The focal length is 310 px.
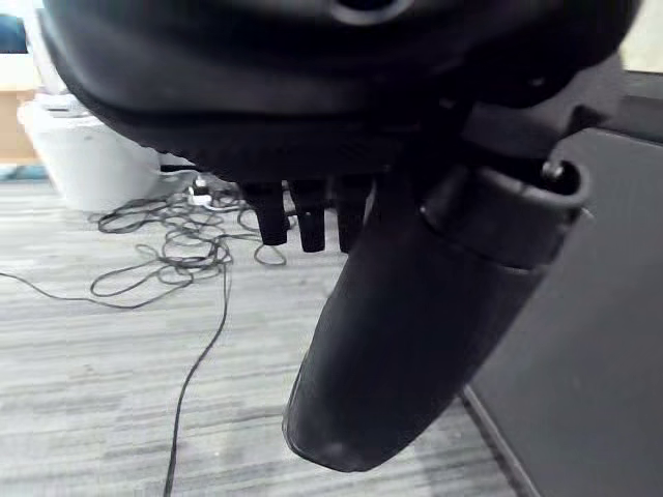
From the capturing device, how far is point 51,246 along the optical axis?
1.102m

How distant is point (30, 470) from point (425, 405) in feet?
2.635

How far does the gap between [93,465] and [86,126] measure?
3.855 ft

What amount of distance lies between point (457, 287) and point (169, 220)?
58.72 inches

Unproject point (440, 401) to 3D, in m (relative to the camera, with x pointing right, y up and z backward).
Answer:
(0.027, -0.039, -0.090)

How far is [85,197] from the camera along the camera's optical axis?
51.49 inches

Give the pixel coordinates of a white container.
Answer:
[92, 156]

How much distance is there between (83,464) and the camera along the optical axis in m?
0.562

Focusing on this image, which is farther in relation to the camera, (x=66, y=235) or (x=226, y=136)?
(x=66, y=235)

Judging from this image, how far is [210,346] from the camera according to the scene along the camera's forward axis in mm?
814

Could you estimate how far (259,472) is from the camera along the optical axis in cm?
58.8

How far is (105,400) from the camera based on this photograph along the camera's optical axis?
2.184ft

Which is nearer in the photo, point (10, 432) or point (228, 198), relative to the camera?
point (10, 432)

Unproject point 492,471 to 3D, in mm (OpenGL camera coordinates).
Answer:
(291, -412, -626)

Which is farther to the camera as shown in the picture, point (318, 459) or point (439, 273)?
point (318, 459)

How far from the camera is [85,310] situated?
0.873 metres

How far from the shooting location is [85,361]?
73.9 centimetres
